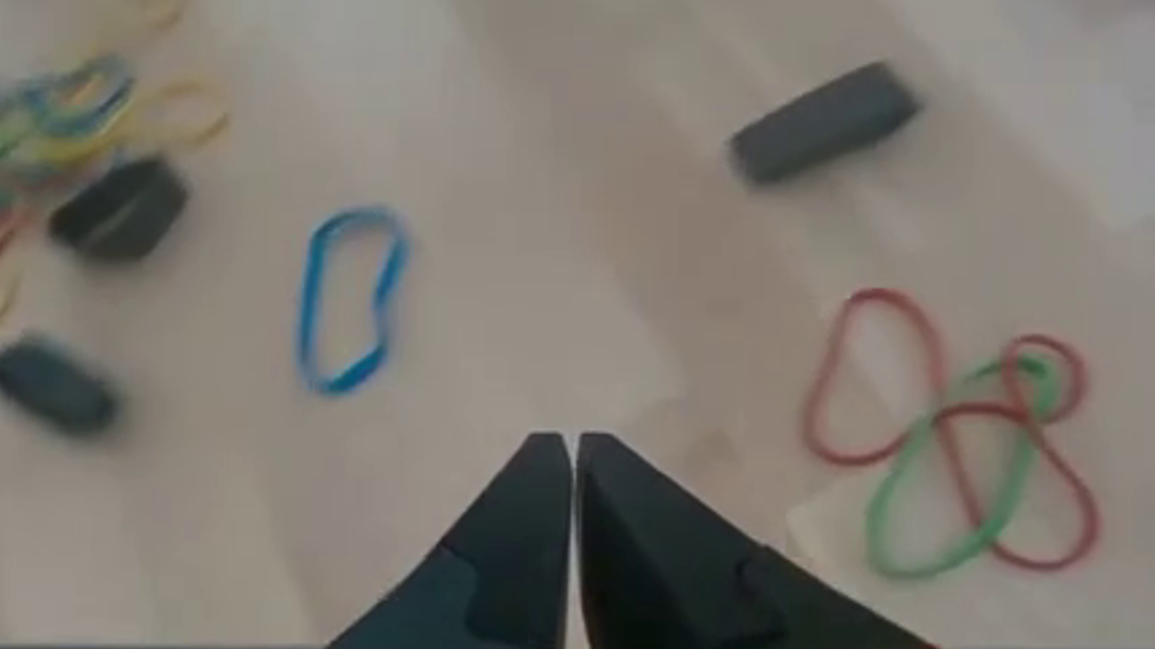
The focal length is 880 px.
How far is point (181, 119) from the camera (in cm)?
37.0
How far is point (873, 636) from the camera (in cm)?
6.3
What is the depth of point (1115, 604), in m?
0.23
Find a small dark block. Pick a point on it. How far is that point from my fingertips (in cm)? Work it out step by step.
Where the fingertips would meet: pixel (567, 498), depth ~ 10.9 cm
Small dark block: pixel (846, 114), depth ~ 29.1 cm
Forward = object depth - fingertip depth = 29.1 - 10.9 = 18.2 cm
Right of the fingertips ~ 11.1 cm
Down from the fingertips ~ -9.7 cm
Total distance = sqrt(forward**2 + right**2 + down**2) = sqrt(18.2**2 + 11.1**2 + (-9.7)**2) = 23.4 cm
